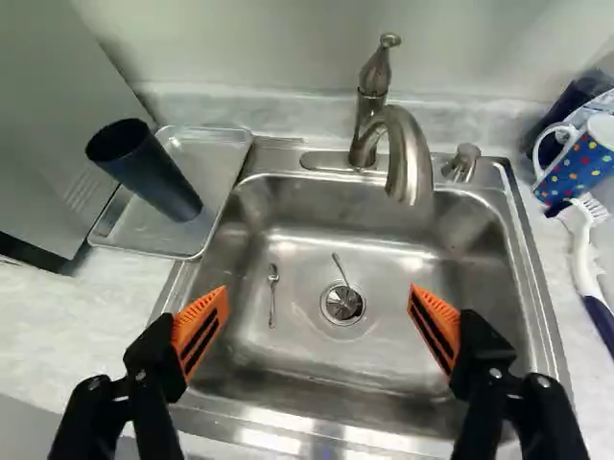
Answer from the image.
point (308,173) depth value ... 0.497m
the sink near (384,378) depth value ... 0.502m
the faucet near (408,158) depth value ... 0.244m
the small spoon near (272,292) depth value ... 0.595m
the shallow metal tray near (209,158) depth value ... 0.532m
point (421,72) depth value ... 0.422m
